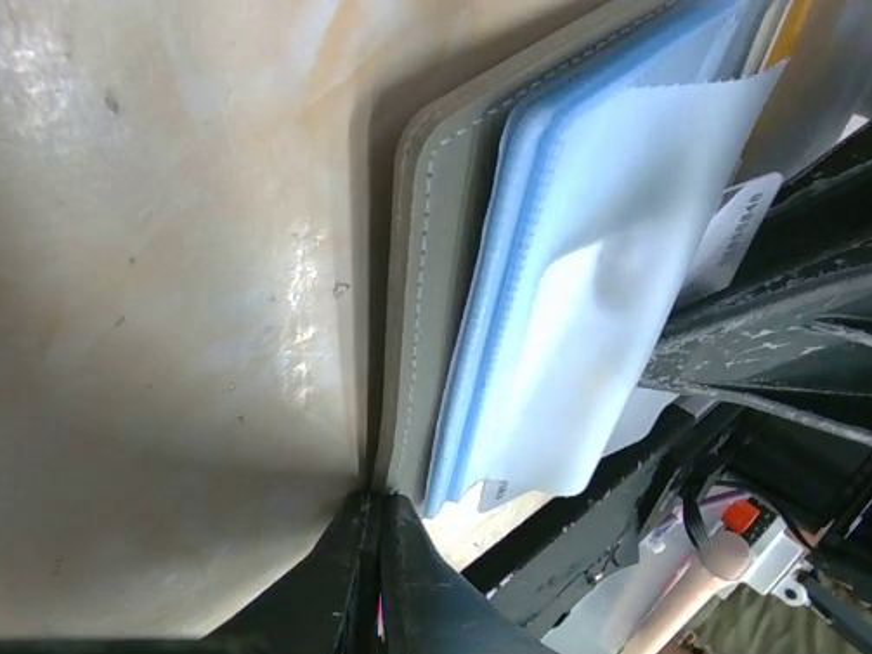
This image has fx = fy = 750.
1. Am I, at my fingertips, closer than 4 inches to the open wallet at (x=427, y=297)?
Yes
